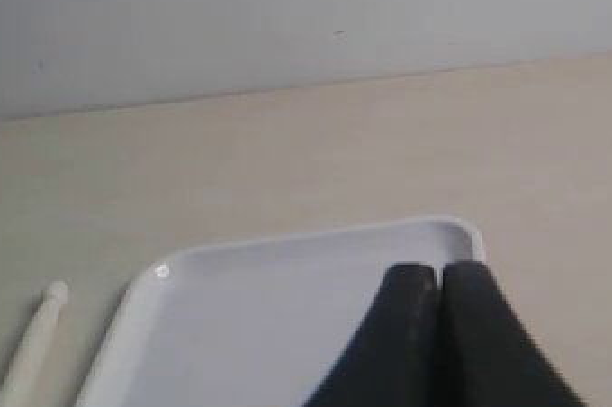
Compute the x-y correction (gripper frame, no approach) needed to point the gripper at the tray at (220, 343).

Left: 103mm / down: 202mm.

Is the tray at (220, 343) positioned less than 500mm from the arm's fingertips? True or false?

True.

